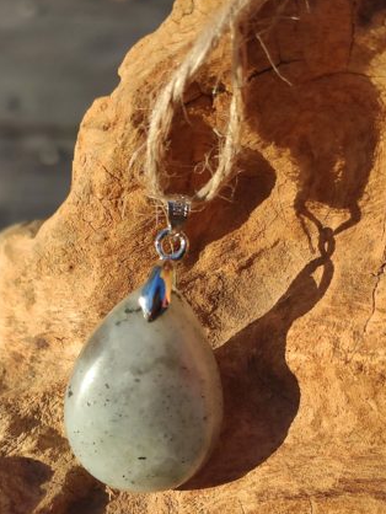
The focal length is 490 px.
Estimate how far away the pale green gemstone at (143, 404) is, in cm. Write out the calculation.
Edge pixels: (138, 291), (138, 492)
Real span ≈ 3.5 cm
Span in the image = 492 - 291 = 201 px
Depth = focal length * real span / span in the image = 490 * 3.5 / 201 = 8.5 cm
